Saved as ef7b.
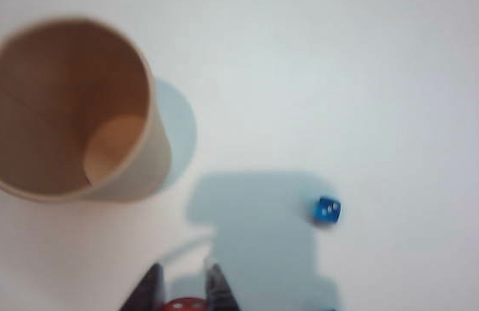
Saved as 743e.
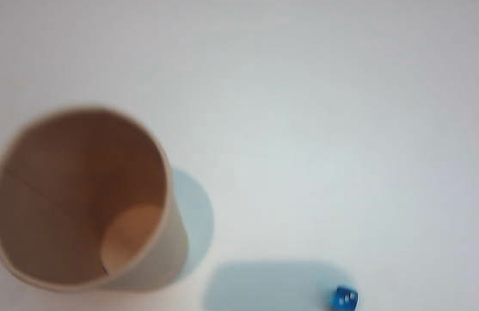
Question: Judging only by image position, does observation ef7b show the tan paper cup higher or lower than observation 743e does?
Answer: higher

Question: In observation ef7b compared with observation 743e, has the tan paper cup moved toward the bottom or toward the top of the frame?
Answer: toward the top

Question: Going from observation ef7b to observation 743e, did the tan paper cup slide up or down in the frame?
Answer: down

